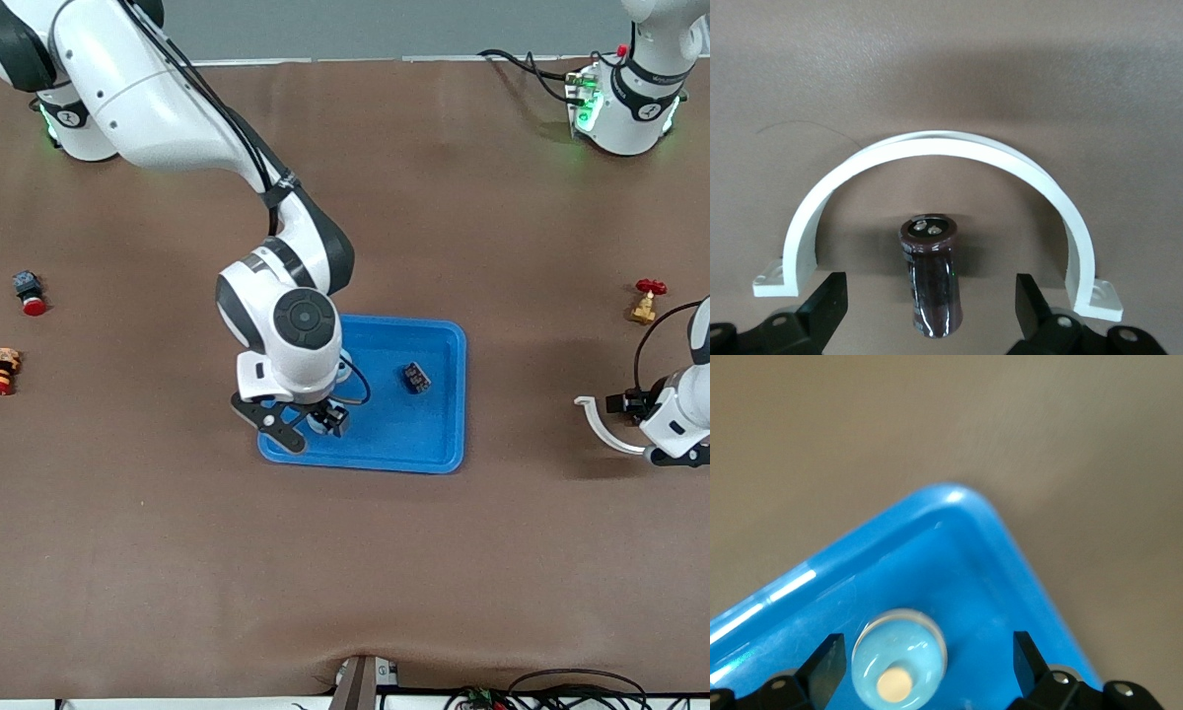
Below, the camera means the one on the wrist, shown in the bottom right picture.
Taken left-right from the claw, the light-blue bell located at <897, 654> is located 1.8 centimetres to the left.
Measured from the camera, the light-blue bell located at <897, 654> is 16.4 centimetres away.
